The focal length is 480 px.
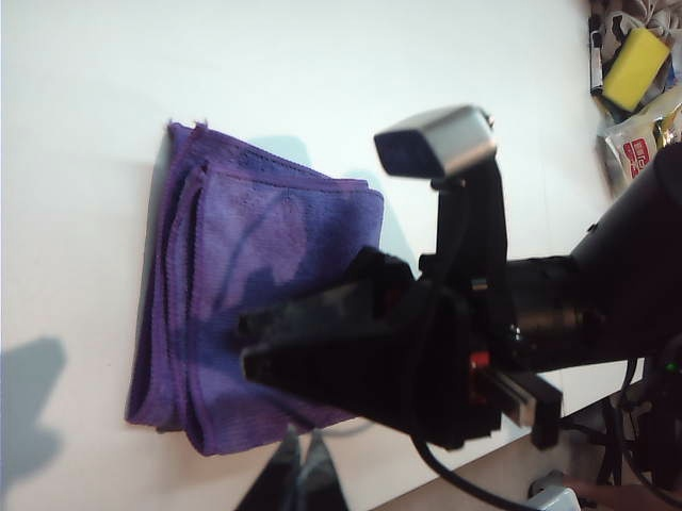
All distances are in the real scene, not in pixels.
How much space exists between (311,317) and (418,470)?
0.622ft

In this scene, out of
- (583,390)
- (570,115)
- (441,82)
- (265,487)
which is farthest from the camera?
(570,115)

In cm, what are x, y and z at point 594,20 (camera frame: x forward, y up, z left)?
(78.6, 38.3, -39.5)

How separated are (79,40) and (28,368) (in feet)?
0.472

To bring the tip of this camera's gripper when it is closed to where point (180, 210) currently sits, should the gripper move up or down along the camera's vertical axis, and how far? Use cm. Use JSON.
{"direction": "up", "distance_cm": 6.0}

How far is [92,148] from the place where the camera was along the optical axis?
21.7 centimetres

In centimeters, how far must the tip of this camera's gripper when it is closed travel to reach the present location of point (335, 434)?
22.3

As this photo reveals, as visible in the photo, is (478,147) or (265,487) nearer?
(265,487)

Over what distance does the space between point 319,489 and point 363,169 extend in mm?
289

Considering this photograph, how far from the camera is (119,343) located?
21.7 centimetres

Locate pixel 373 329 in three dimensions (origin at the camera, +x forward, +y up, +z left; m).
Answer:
(0.191, -0.029, -0.009)

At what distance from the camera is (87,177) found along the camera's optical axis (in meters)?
0.215

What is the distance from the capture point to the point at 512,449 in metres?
0.467

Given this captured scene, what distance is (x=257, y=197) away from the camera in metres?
0.263

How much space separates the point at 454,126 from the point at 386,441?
23.3cm

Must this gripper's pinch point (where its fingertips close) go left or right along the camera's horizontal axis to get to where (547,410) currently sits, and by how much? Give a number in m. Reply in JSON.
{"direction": "right", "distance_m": 0.072}

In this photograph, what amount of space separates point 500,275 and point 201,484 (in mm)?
175

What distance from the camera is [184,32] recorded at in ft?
0.842

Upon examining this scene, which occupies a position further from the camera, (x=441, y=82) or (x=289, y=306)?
(x=441, y=82)

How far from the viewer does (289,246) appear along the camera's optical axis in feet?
0.910

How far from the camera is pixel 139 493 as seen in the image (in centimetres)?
21.7

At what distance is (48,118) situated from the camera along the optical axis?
20.6 centimetres

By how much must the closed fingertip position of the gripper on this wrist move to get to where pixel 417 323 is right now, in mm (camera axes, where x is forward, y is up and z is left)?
(92, 12, -35)

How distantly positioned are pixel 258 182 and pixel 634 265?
0.184 metres

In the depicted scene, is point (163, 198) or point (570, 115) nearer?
point (163, 198)

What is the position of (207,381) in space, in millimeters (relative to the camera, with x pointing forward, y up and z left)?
(228, -59, 67)

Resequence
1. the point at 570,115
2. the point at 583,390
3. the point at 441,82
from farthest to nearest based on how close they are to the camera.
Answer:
the point at 570,115, the point at 583,390, the point at 441,82
